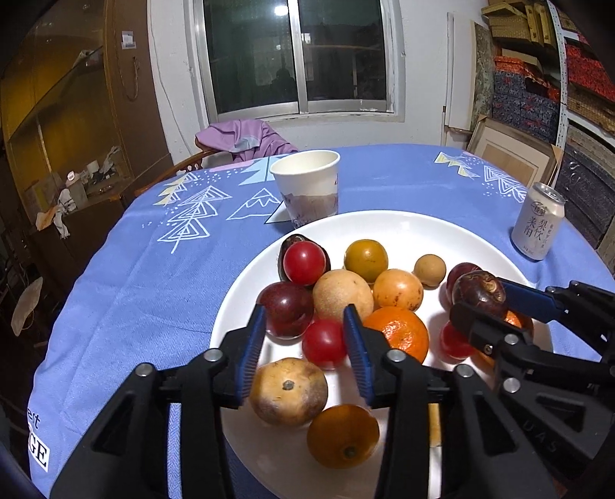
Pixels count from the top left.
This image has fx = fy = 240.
Question: What distance is there between point column 414, row 277 and point column 134, row 174? (in centimetres) Reply in plain English.
Answer: Straight line: 115.1 centimetres.

Question: I need the actual distance from point column 115, row 231 to point column 287, row 270, not the on-screen one. (in centimetres) Reply in plain English.
Answer: Just about 36.8 centimetres.

Question: does point column 287, row 270 exceed 10 centimetres in distance from the camera
Answer: yes

